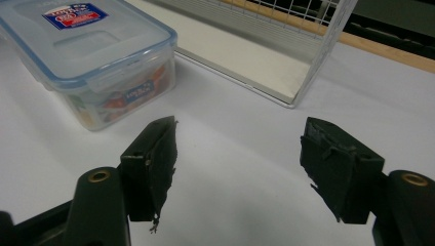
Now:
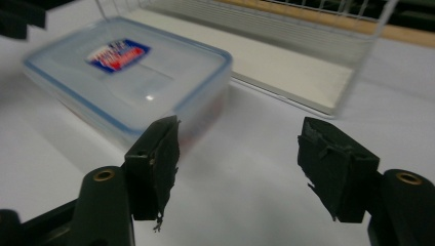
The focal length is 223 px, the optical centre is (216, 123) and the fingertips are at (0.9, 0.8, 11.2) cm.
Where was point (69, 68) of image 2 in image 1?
[25, 20]
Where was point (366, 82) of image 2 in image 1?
[324, 79]
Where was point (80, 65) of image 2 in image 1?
[36, 17]
